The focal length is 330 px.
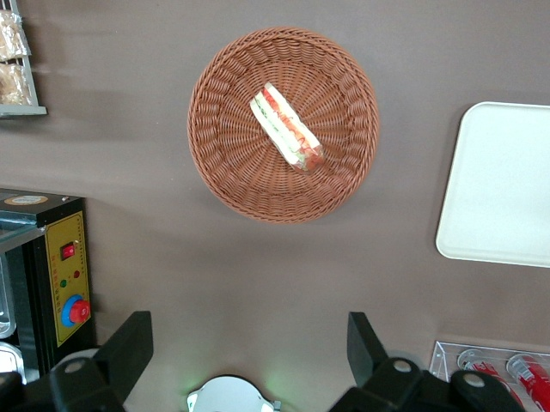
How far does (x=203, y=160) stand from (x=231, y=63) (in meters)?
0.155

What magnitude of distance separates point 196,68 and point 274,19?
147mm

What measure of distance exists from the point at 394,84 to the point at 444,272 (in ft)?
1.131

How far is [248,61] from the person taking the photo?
0.515m

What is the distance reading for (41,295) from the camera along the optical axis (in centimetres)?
54.7

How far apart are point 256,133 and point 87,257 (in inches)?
16.67

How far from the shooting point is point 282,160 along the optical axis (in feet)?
1.865

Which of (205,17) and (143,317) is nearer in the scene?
(143,317)

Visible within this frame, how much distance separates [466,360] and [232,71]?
68.2 cm

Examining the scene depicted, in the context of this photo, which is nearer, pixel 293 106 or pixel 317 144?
pixel 317 144

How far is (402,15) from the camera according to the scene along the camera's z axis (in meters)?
0.499

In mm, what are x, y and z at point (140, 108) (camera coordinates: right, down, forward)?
(-236, -176, 571)

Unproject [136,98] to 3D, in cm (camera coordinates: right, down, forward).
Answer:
(-24.1, -19.2, 56.7)

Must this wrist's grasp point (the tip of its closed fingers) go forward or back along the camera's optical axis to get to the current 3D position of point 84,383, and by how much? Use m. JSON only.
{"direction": "back", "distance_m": 0.067}

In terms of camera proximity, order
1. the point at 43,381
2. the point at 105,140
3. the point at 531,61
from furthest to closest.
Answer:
the point at 105,140, the point at 531,61, the point at 43,381

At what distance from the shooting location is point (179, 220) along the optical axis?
0.622 m

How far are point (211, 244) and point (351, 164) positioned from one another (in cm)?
29.4

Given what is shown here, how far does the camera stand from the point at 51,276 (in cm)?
55.7

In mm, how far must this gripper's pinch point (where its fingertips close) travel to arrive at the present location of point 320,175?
427

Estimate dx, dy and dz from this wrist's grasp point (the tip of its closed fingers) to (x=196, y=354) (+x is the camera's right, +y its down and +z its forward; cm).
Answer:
(-15.9, 25.2, 53.9)

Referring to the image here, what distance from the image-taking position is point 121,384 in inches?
4.69

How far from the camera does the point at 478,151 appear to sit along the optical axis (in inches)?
21.26

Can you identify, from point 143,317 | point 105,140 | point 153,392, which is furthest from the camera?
point 153,392

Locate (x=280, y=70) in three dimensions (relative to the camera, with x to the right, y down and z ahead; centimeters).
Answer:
(0.5, -22.1, 52.6)

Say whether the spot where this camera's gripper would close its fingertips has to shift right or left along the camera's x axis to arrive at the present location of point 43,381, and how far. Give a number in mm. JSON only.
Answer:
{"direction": "left", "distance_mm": 62}

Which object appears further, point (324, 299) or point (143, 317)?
point (324, 299)

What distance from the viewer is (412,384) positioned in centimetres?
9.5
